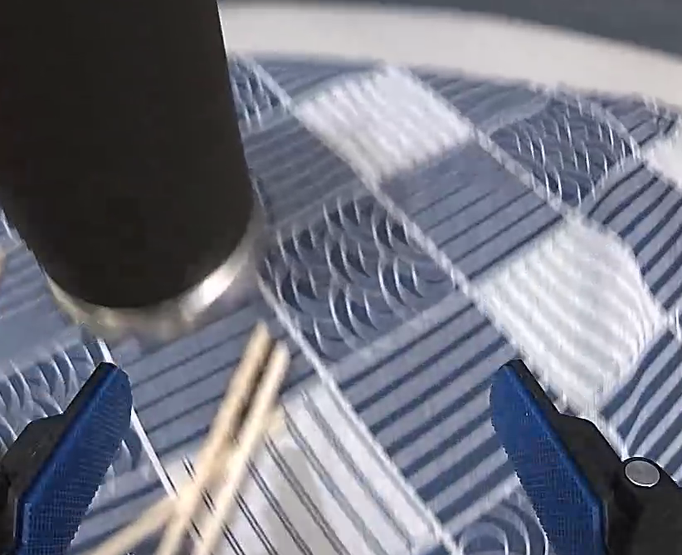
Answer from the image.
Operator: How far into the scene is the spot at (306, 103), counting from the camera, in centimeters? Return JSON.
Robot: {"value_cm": 29.2}
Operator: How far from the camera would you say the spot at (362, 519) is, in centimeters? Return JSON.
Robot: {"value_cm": 17.1}
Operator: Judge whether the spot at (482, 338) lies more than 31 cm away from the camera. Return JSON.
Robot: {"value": false}
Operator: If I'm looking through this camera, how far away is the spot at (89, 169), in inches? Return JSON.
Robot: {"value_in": 5.5}
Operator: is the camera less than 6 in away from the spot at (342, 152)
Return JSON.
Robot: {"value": false}
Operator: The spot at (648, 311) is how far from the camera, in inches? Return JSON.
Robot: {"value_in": 8.3}
